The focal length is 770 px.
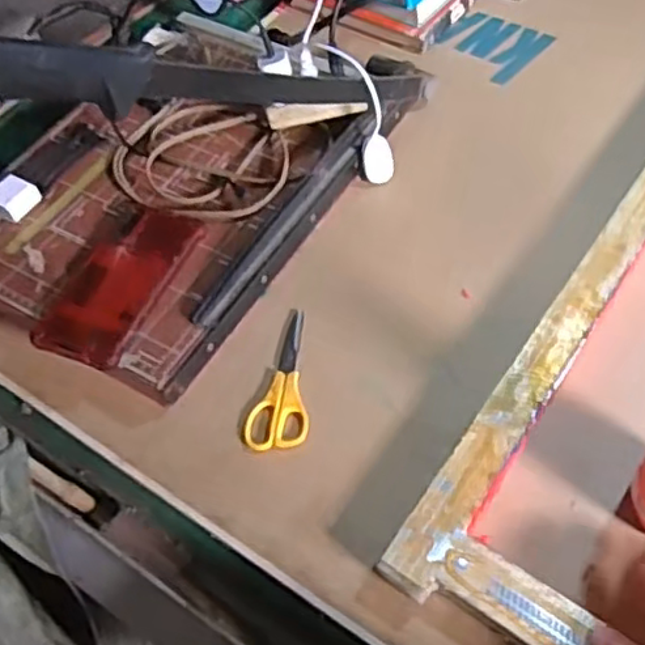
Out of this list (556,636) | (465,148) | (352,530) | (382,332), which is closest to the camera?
(556,636)

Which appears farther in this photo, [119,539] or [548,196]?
[548,196]

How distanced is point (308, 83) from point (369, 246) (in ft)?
0.538

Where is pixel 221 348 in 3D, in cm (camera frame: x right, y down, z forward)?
(-8.5, 2.2, 67.5)

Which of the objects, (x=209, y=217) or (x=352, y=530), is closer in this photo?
(x=352, y=530)

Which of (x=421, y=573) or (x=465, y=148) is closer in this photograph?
(x=421, y=573)

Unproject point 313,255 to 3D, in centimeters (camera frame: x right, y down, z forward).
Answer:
(-0.8, -6.3, 72.2)

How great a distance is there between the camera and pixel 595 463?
58.1 cm

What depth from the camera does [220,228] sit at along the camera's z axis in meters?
0.714

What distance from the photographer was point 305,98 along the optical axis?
72.0 centimetres

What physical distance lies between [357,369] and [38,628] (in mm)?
428

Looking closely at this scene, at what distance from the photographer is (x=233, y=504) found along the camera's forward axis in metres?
0.612

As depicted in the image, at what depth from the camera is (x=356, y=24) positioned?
848 mm

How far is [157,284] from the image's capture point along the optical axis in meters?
0.680

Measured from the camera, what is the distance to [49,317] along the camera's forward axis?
0.685 m

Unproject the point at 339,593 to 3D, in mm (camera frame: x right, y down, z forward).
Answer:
(13, 194, 568)

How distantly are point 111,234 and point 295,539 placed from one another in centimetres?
32.4

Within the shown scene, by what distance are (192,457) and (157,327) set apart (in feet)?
0.375

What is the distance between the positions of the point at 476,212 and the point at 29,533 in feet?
1.549

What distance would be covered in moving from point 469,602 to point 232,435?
22.9cm

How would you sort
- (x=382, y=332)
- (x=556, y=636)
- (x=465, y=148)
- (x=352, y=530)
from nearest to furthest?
(x=556, y=636) → (x=352, y=530) → (x=382, y=332) → (x=465, y=148)

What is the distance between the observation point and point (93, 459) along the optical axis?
2.184 feet

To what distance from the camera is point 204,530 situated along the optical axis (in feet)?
2.009
